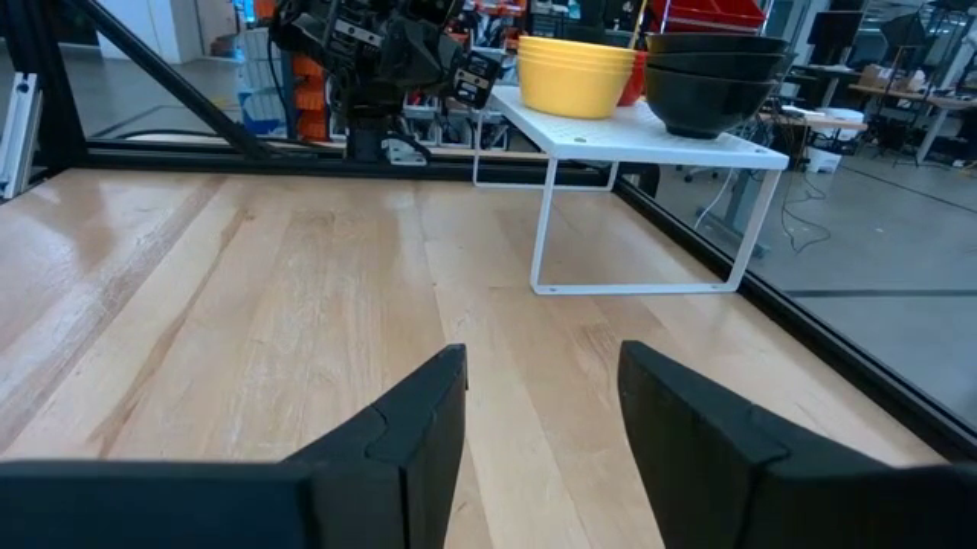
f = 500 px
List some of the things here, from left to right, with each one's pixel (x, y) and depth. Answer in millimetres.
1. wooden desk: [144, 314], 361 mm
2. yellow bowl: [553, 89], 474 mm
3. yellow bowl: [570, 49], 453 mm
4. red bowl: [634, 87], 600 mm
5. white metal shelf rack: [634, 133], 447 mm
6. black bowl: [663, 43], 416 mm
7. black bowl: [692, 105], 422 mm
8. black bowl: [759, 67], 392 mm
9. wooden desk: [815, 122], 2333 mm
10. black monitor: [834, 29], 3709 mm
11. wooden desk: [944, 105], 3996 mm

